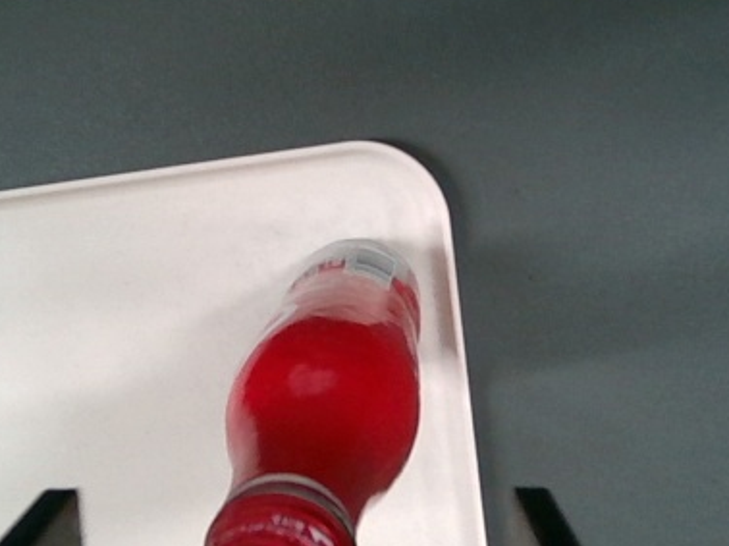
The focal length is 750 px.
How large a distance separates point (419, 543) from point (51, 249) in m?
0.20

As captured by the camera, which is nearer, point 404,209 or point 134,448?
point 404,209

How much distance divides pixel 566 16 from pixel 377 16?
0.226ft

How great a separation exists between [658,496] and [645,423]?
3.4 cm

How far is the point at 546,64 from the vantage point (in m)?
0.28

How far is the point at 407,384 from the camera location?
0.20 m

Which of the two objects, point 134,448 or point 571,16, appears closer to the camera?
point 571,16

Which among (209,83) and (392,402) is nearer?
(392,402)

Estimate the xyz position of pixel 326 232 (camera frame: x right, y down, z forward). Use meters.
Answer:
(-0.015, -0.016, 0.291)

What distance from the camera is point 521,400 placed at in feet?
1.00

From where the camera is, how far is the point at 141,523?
1.070ft

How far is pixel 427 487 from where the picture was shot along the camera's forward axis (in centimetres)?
31.4

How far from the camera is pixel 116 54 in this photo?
28.0 cm

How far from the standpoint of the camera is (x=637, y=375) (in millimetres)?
302

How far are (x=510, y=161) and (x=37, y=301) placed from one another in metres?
0.20

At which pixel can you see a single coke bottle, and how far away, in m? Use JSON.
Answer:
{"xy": [313, 452], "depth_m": 0.167}

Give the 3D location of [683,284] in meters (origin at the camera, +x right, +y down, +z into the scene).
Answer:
(0.123, 0.004, 0.292)

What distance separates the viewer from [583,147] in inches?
11.08
